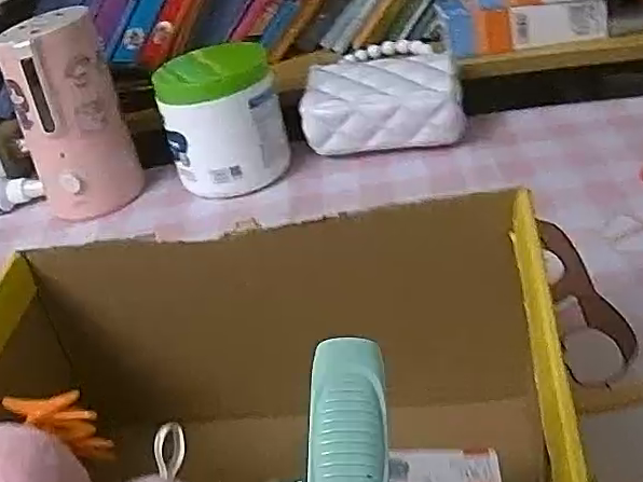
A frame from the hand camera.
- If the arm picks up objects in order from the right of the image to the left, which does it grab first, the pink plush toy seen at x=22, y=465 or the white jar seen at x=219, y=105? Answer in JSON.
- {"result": "the white jar"}
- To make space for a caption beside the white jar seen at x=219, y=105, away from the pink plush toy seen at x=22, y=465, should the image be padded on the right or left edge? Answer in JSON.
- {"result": "right"}
